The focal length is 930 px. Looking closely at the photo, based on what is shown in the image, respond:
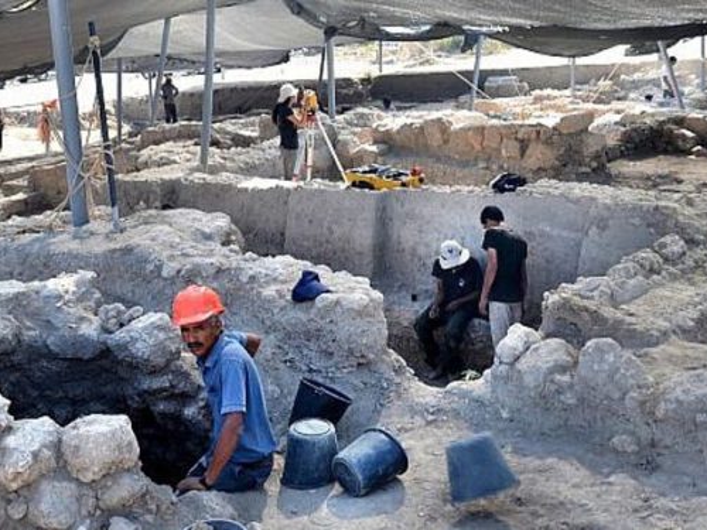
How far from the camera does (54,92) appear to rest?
2789 centimetres

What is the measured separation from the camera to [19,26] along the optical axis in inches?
315

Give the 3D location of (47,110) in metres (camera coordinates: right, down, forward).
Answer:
(-2.58, -1.30, 7.99)

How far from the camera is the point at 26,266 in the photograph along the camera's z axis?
5.94 metres

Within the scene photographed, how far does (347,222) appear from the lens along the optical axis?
836 centimetres

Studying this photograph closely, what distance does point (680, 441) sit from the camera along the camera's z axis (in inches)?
151

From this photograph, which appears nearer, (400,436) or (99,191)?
(400,436)

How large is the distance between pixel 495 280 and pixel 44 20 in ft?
14.4

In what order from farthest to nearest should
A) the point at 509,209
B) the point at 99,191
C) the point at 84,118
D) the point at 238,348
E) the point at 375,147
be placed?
1. the point at 84,118
2. the point at 375,147
3. the point at 99,191
4. the point at 509,209
5. the point at 238,348

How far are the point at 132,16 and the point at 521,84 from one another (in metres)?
13.9

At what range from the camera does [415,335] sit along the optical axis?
312 inches

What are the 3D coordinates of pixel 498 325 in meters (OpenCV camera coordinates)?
(1.09, 0.46, 6.99)

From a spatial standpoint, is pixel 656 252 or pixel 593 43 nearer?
pixel 656 252

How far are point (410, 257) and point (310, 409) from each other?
404 centimetres

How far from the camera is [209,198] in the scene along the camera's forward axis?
8.92 metres

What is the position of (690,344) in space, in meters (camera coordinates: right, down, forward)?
(1.71, 0.40, 4.65)

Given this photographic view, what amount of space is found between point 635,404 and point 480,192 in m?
4.15

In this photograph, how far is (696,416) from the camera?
3791 mm

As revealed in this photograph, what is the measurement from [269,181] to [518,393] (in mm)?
5010

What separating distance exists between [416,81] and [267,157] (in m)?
12.9

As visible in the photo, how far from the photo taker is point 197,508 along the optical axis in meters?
3.62

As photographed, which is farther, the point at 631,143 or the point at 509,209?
the point at 631,143

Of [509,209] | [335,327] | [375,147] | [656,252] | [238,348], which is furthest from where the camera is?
[375,147]
